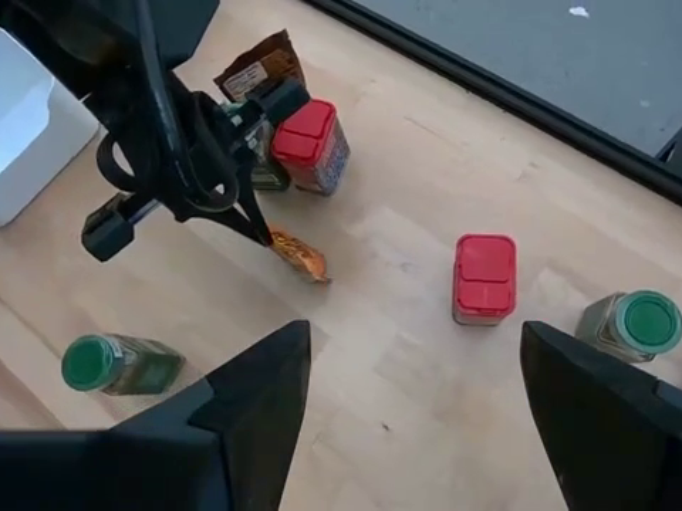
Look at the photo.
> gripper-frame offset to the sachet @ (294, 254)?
left: 8.1 cm / down: 9.0 cm / forward: 30.1 cm
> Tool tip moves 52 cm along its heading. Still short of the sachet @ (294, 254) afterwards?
no
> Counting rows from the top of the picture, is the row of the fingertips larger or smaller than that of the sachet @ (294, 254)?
larger
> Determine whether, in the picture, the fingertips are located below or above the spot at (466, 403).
above
